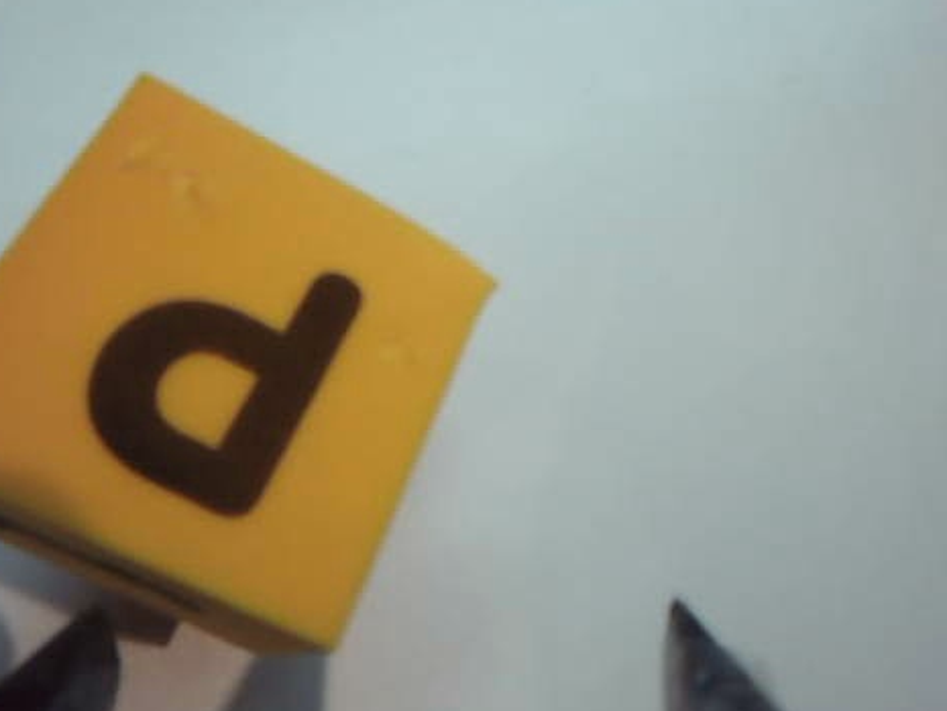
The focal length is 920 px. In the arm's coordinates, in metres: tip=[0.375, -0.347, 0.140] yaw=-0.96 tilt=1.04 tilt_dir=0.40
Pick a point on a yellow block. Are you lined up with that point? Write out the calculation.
Yellow block: at (182, 398)
Where the gripper would land if it went straight down: (240, 698)
Offset right in the picture ≈ -0.024 m
Offset up in the picture ≈ 0.023 m
Picture right, in the arm's axes = (cos(yaw), sin(yaw)) = (cos(-0.96), sin(-0.96)) = (0.574, -0.819)
Picture up, in the arm's axes = (-sin(yaw), cos(yaw)) = (0.819, 0.574)
Move = offset right × picture right + offset up × picture up = -0.024 × (0.574, -0.819) + 0.023 × (0.819, 0.574) = (0.005, 0.033) m
New position = tip + move = (0.375, -0.347) + (0.005, 0.033) = (0.380, -0.314) m
Distance to move = √(0.005² + 0.033²) = 0.033 m
Lined up (within 0.02 m)? 0.033 ≥ 0.02, so no
